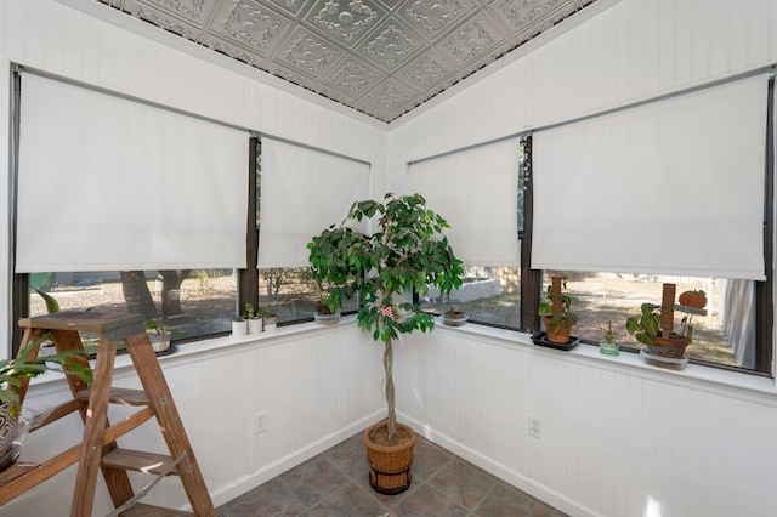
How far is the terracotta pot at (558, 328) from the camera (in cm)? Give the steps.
Opposite edges: (543, 322), (573, 322)
Physical span ~ 18.0 cm
Span in the image = 573 - 543 = 30 px
Focal length ~ 290 px
Distance = focal length * physical span / span in the image = 290 * 18.0 / 30 = 174.0 cm
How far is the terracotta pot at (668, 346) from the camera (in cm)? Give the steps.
Opposite edges: (647, 347), (686, 348)
Physical span ~ 19.5 cm
Span in the image = sqrt((686 - 647)**2 + (348 - 347)**2) = 39 px
Distance = focal length * physical span / span in the image = 290 * 19.5 / 39 = 145.0 cm
